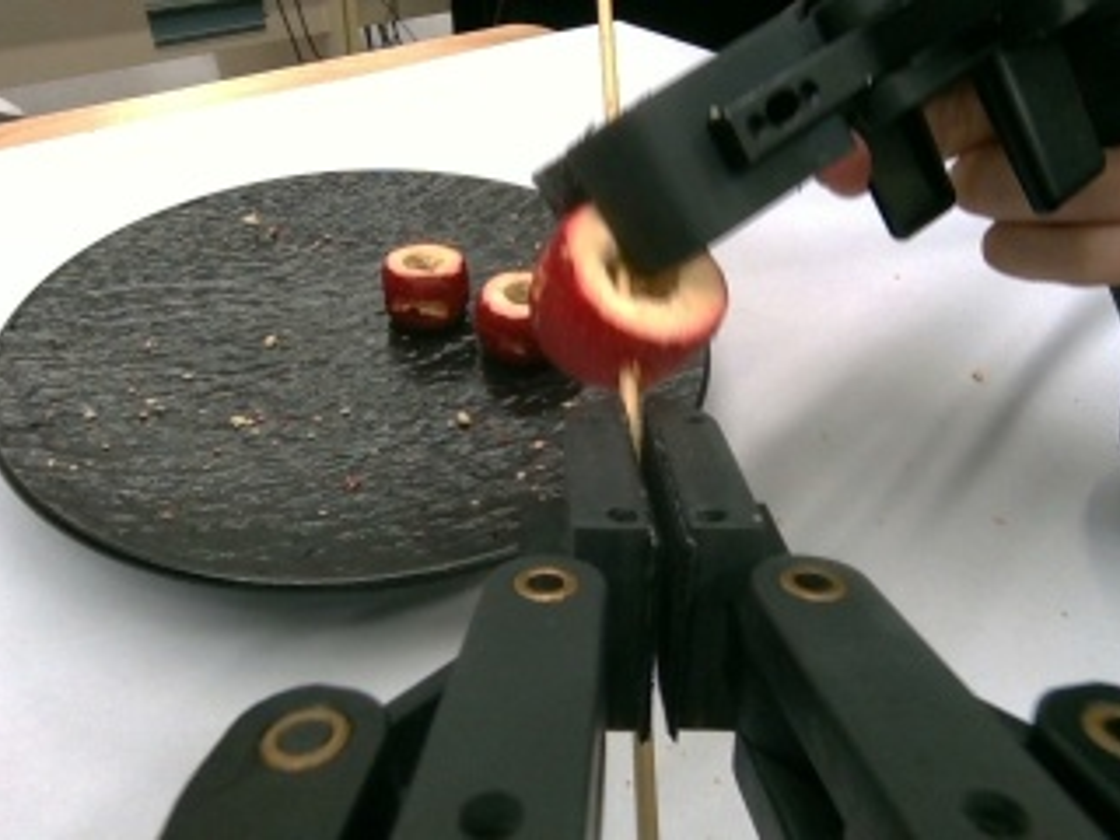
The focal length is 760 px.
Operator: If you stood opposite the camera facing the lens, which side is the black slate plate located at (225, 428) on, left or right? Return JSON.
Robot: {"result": "right"}
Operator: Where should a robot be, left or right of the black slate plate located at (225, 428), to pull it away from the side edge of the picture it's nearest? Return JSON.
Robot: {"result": "right"}
